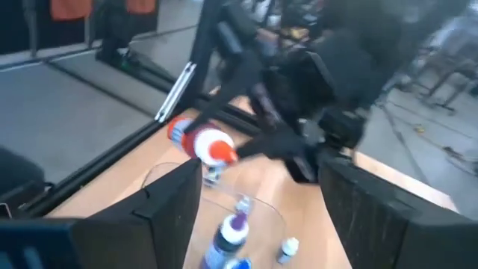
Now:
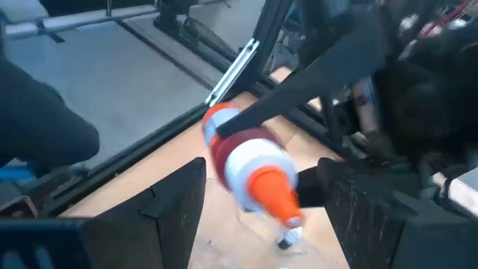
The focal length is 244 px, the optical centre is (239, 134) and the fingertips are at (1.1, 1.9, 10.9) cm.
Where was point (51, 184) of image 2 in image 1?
[23, 196]
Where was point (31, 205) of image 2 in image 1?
[9, 212]
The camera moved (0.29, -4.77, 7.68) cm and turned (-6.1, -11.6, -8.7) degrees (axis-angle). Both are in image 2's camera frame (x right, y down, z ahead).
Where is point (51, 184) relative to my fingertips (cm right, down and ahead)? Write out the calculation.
In image 1: (23, 196)
Lens distortion: small
With the camera's turn undone = (23, 196) rotated by (6.1, 11.6, 8.7) degrees = (97, 138)
Shift in x = 97 − 51 = 46 px
Pixels from centre = 97 − 239 = -142 px
Depth = (focal length × move right − pixels from centre × move ahead) ÷ shift = (244 × 0.29 − (-142) × 7.68) ÷ 46 = (70.76 − (-1090.56)) ÷ 46 = 1161.32 ÷ 46 = 25.2 cm
Right of the camera ≈ -19.6 cm
Down from the camera ≈ 5.3 cm
From the fingertips = (right, down, depth) − fingertips = (-19.6, 5.3, 25.2) − (1.1, 1.9, 10.9) = (-20.7, 3.4, 14.3) cm
Would closing now pinch that exact spot? no
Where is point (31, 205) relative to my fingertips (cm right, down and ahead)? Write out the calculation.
In image 1: (9, 212)
Lens distortion: small
With the camera's turn undone = (9, 212) rotated by (6.1, 11.6, 8.7) degrees = (86, 149)
Shift in y = 149 − 205 = -56 px
Pixels from centre = 149 − 134 = 15 px
Depth = (focal length × move down − pixels from centre × move ahead) ÷ shift = (244 × (-4.77) − 15 × 7.68) ÷ (-56) = (-1163.88 − 115.2) ÷ (-56) = -1279.08 ÷ (-56) = 22.8 cm
Right of the camera ≈ -19.7 cm
Down from the camera ≈ 6.8 cm
From the fingertips = (right, down, depth) − fingertips = (-19.7, 6.8, 22.8) − (1.1, 1.9, 10.9) = (-20.8, 4.9, 11.9) cm
Would closing now pinch that exact spot? no
